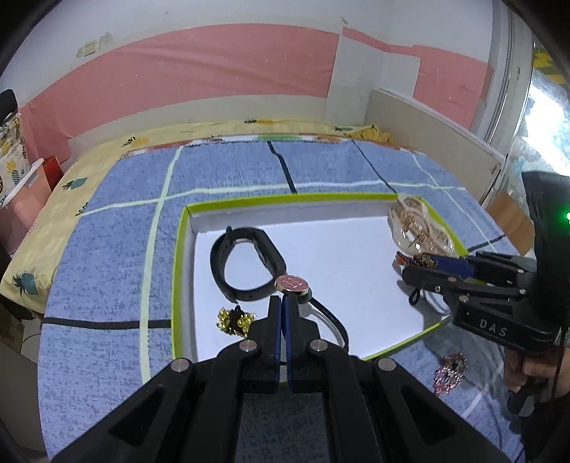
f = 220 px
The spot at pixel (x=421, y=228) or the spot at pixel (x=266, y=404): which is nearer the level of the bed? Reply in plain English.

The one that's lower is the spot at pixel (x=266, y=404).

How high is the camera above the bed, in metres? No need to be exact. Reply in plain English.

The camera is 0.15 metres above the bed.

